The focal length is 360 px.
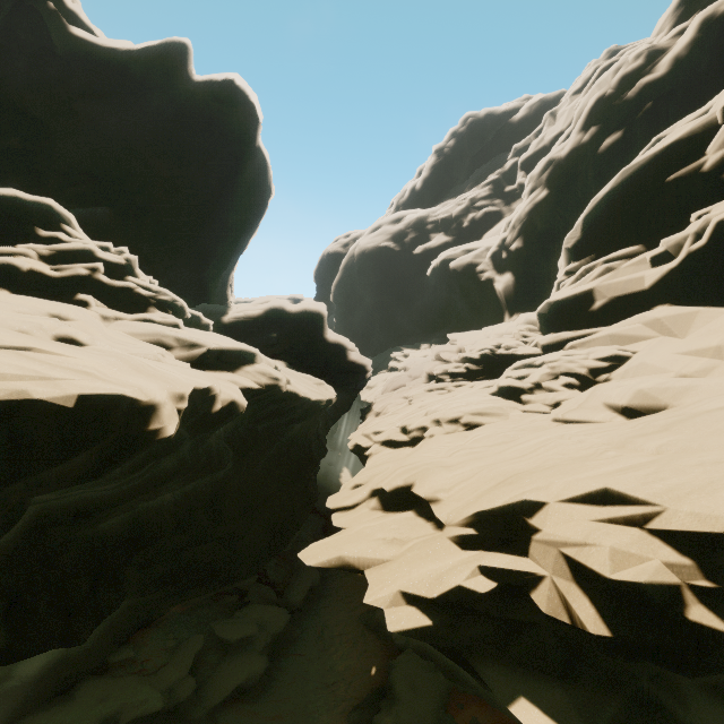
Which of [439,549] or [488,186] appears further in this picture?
[488,186]

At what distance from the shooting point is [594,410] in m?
9.97

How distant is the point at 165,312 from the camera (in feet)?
41.2

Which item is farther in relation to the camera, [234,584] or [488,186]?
[488,186]

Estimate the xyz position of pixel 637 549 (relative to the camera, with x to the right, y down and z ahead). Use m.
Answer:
(2.51, 1.71, 3.30)

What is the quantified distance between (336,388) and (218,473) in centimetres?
1242

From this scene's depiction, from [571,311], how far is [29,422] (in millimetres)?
19177

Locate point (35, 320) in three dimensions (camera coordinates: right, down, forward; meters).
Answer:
(-5.59, -0.71, 6.20)

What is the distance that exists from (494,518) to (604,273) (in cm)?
1571

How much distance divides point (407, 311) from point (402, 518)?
52097mm

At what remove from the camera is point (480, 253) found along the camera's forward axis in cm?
4428

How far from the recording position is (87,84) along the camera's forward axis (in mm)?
28203

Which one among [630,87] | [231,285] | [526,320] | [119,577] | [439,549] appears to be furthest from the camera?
[231,285]

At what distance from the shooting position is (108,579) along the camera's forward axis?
967 cm

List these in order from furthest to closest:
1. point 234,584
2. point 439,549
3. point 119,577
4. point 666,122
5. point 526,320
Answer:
point 666,122 > point 526,320 > point 234,584 > point 119,577 > point 439,549

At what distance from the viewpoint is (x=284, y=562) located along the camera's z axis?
72.7 ft

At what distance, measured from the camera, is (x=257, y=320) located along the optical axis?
2519cm

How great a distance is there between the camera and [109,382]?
201 inches

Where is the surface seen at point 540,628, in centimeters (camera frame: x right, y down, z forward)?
(195, 292, 397)

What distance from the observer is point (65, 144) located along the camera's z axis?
28734mm

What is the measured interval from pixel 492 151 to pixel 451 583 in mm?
89537

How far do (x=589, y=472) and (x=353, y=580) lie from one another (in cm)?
2152

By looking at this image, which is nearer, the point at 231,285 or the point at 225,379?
the point at 225,379
